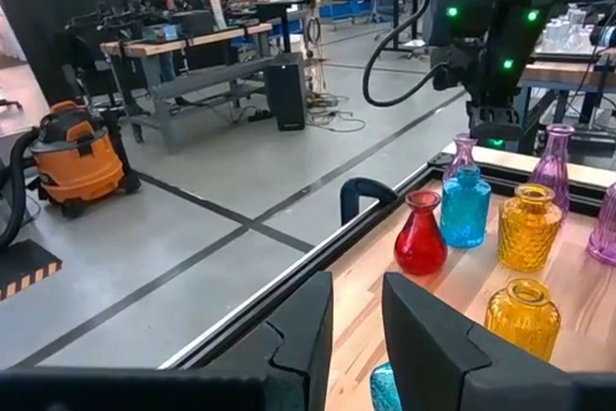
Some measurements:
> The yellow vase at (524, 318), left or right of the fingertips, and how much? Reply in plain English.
15.9 centimeters to the right, more or less.
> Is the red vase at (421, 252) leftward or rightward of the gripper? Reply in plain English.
Confirmed: right.
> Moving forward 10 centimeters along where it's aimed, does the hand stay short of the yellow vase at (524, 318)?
yes
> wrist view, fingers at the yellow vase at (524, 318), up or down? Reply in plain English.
Needs to go down.
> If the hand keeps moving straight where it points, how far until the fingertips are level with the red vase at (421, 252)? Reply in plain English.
That'd be 36.9 centimeters.
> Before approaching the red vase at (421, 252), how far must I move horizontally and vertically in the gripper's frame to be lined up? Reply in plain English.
Shift 10.9 centimeters to the right and 15.7 centimeters down.
